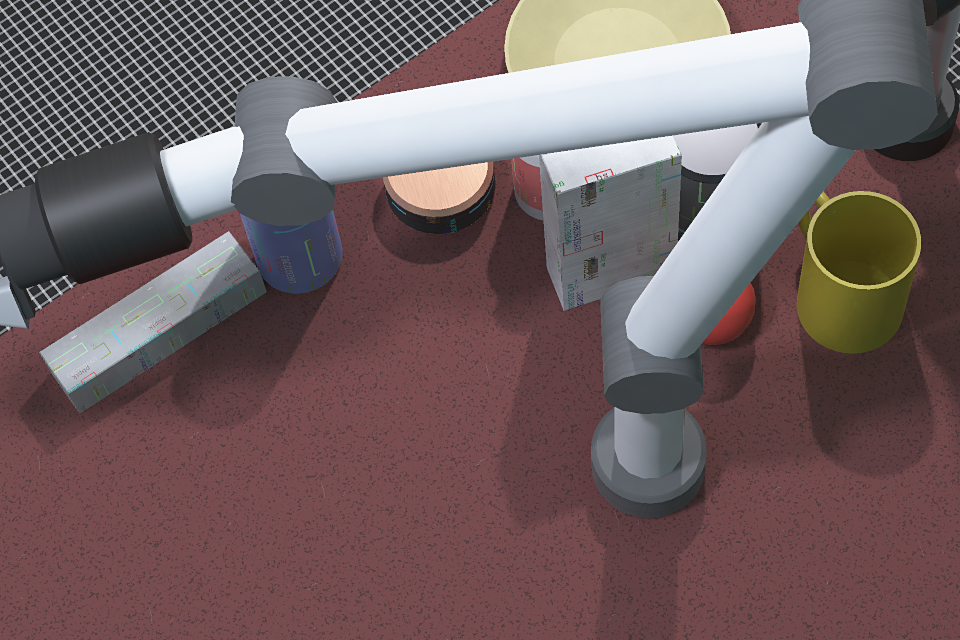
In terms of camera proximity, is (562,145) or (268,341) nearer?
(562,145)

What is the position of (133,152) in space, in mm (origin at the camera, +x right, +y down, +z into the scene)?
(-203, -98, 1188)

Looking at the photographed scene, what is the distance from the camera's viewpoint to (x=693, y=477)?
1.417 meters

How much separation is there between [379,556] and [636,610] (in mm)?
186

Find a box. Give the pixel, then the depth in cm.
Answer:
[154,322], 149.7 cm

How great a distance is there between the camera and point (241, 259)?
1517mm

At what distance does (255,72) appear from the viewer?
2.609 metres

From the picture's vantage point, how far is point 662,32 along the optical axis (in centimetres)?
162.4

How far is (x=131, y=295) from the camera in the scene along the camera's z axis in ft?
4.950

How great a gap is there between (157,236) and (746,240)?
34.3 centimetres

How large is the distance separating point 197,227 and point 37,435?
204 millimetres

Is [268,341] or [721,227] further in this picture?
[268,341]

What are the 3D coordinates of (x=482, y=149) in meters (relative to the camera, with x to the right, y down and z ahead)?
(0.001, -0.094, 1.118)

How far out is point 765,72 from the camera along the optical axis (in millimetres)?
1009

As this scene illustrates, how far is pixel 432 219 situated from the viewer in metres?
1.532

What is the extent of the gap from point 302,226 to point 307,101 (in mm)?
261

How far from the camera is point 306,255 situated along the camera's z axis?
1.489 m

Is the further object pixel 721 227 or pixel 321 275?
pixel 321 275
